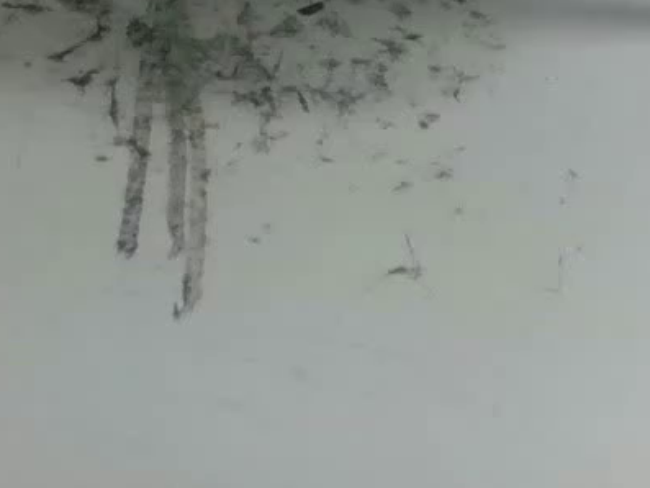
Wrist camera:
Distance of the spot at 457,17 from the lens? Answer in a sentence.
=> I'd estimate 379 mm.
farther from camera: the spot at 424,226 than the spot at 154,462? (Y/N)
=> Y
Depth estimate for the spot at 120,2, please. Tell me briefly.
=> 383 mm from the camera.
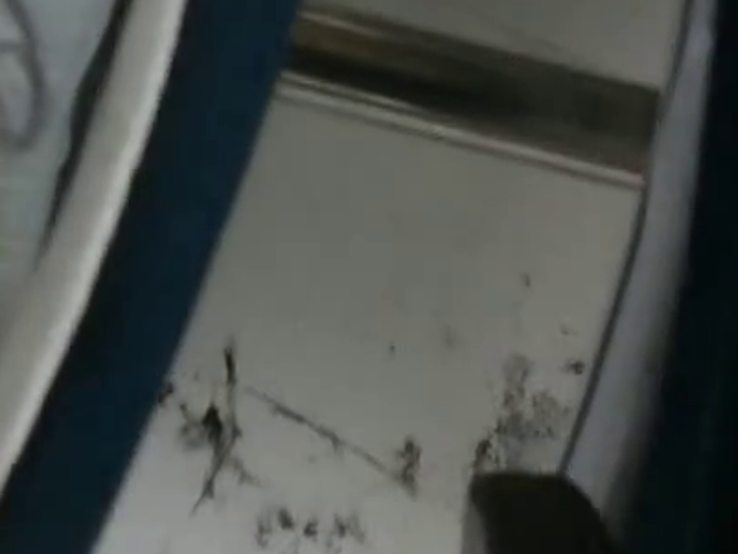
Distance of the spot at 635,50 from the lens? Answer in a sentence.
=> I'd estimate 245 mm.
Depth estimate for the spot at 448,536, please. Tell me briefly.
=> 235 mm from the camera.
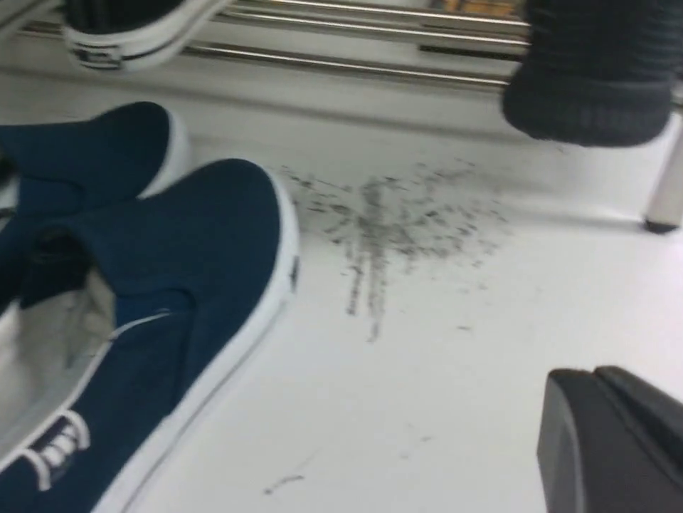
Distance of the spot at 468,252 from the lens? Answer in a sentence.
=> I'd estimate 377 mm.
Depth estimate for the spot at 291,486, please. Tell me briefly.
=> 271 mm from the camera.
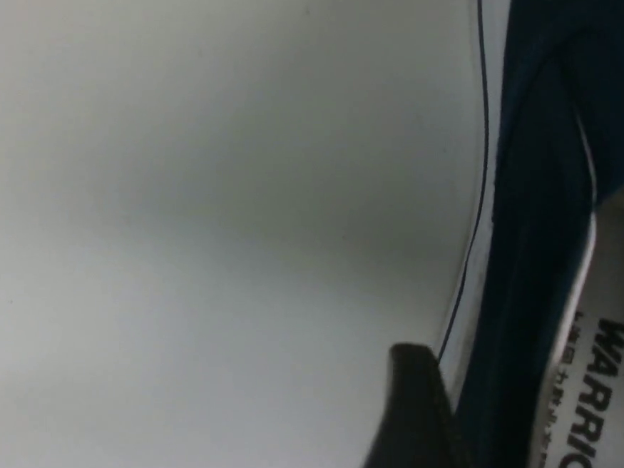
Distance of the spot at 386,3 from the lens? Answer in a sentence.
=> I'd estimate 183 mm.
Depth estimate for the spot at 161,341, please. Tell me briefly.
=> 174 mm from the camera.
